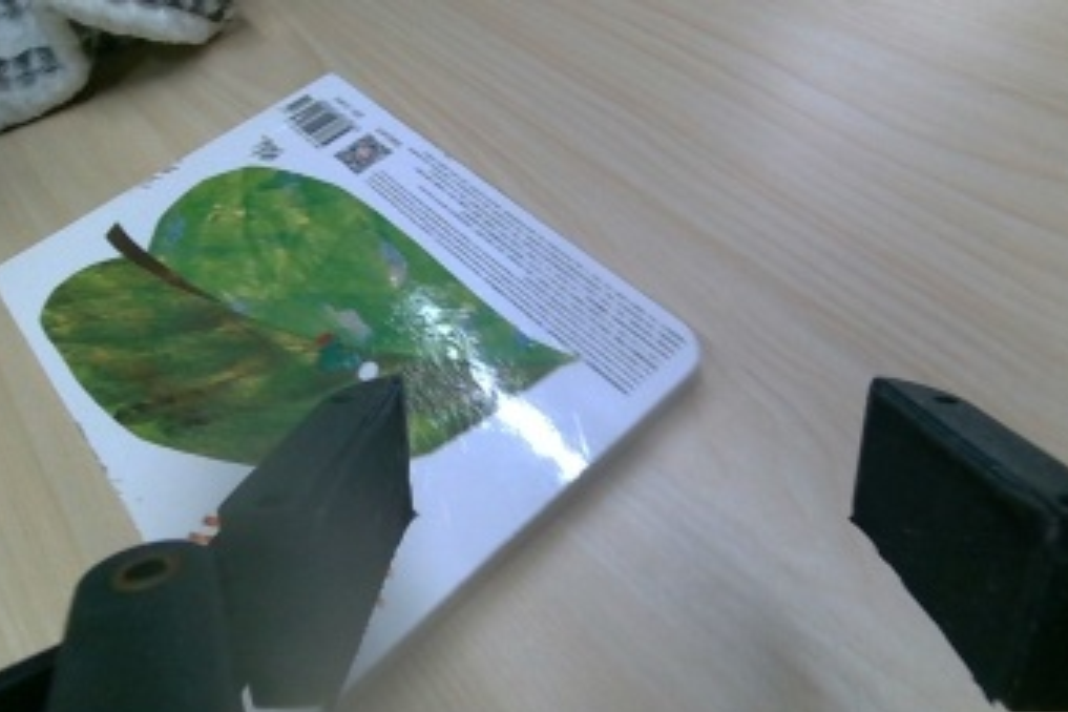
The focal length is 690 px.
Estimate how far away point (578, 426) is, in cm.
15.8
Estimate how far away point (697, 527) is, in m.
0.153
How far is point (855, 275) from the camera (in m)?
0.187
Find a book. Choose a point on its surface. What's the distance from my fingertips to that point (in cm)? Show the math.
Where the fingertips would meet: at (626, 430), depth ~ 11.2 cm
Book: at (316, 259), depth ~ 19.6 cm
Ahead = object depth - fingertip depth = 19.6 - 11.2 = 8.4 cm
Right of the fingertips ~ -8.2 cm
Down from the fingertips ~ -4.3 cm
Total distance = sqrt(ahead**2 + right**2 + down**2) = sqrt(8.4**2 + (-8.2)**2 + (-4.3)**2) = 12.5 cm
